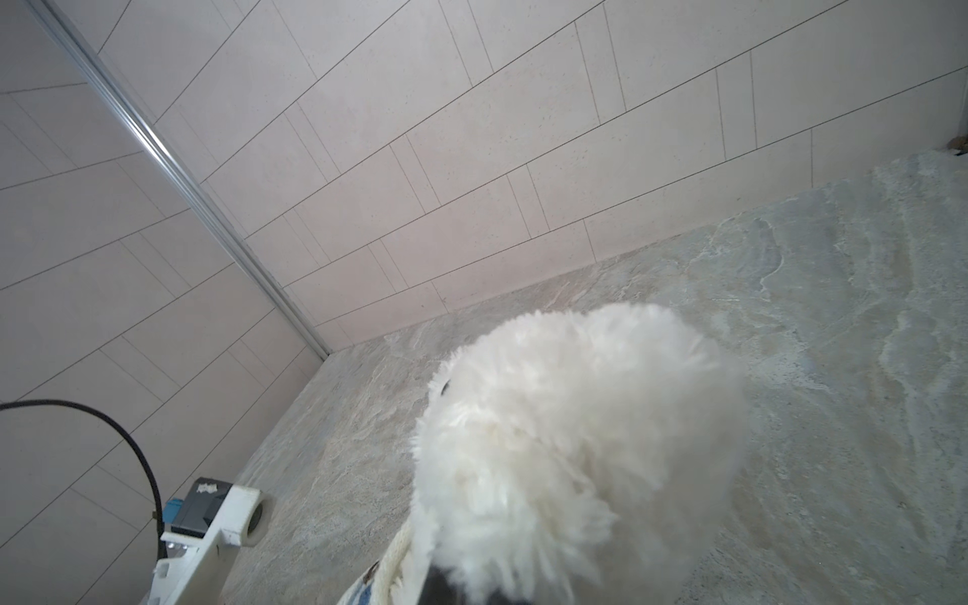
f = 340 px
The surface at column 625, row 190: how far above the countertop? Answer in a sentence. It's 8.5 cm up.
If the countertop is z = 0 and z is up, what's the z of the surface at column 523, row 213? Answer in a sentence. Its height is 11.7 cm.
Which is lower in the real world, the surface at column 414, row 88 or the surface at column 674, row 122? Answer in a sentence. The surface at column 674, row 122 is lower.
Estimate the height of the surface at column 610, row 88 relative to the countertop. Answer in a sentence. Its height is 22.7 cm.
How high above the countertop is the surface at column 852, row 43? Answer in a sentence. Its height is 14.6 cm.
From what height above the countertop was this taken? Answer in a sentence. The camera is at 30.0 cm.
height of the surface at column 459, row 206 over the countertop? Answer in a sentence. It's 17.7 cm up.
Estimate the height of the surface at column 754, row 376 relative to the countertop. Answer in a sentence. Its height is 0.0 cm.
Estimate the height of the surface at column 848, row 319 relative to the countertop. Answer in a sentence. It's 0.0 cm up.
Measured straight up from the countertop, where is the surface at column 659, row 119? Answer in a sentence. Its height is 16.2 cm.
